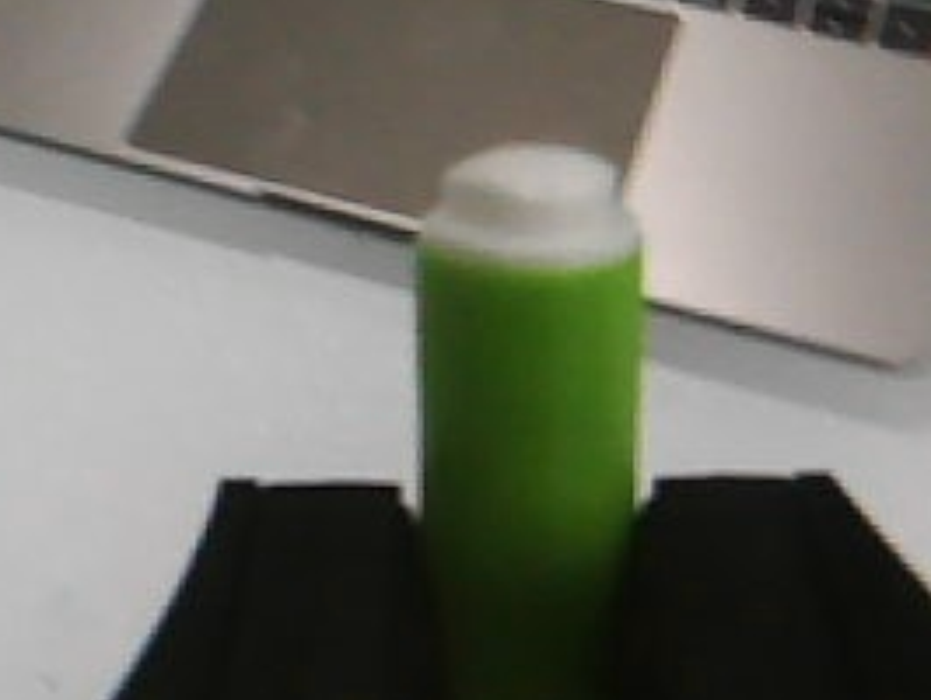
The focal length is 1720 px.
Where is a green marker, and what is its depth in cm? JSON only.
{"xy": [530, 250], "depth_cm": 10.5}
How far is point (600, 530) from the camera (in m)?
0.112
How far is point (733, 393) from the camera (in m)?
0.424
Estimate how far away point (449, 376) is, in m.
0.109
